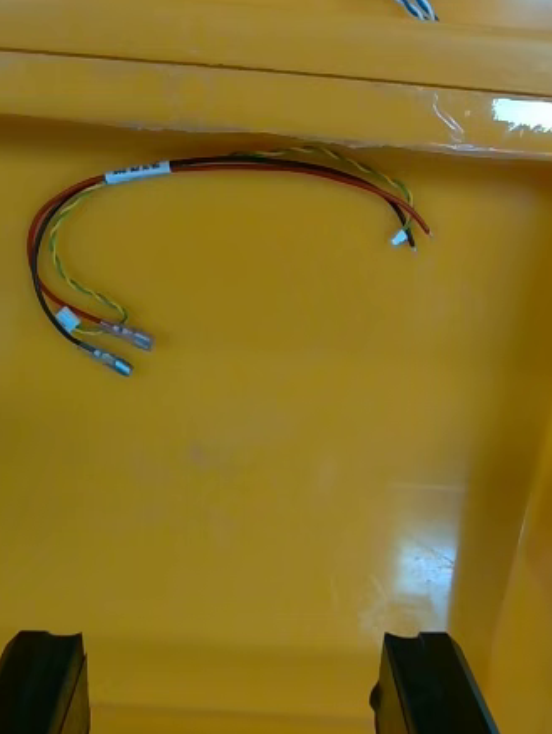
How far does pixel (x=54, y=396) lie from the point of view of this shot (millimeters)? approximately 263 millimeters
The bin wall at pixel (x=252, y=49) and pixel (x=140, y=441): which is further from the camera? pixel (x=140, y=441)
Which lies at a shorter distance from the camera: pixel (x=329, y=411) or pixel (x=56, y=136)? pixel (x=56, y=136)
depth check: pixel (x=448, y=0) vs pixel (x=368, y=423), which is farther pixel (x=368, y=423)
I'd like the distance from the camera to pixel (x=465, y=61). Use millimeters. approximately 169 millimeters
